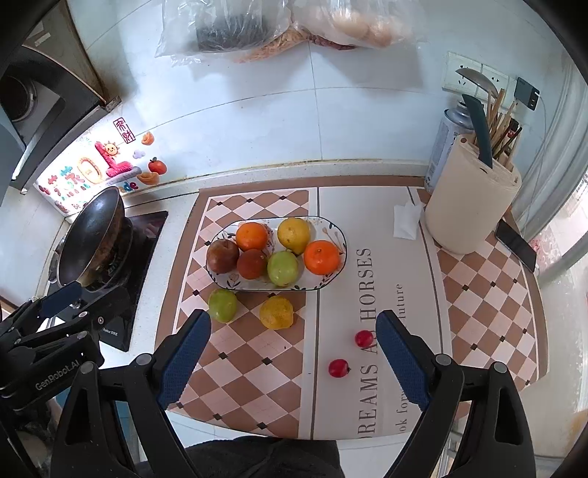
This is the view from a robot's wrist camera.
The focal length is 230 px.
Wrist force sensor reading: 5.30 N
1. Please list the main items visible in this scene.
Fruit, oval plate, wok, stove, utensil holder, plastic bags
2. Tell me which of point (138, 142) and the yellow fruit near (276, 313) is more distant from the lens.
point (138, 142)
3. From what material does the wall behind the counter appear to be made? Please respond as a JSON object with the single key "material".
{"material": "ceramic tile"}
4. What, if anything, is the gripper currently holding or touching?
Nothing
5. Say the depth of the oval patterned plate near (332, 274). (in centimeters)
39.3
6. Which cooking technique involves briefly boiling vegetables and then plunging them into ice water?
Blanching
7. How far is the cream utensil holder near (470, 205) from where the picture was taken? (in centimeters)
29.5
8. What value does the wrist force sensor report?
The wrist force sensor reports 5.30 N.
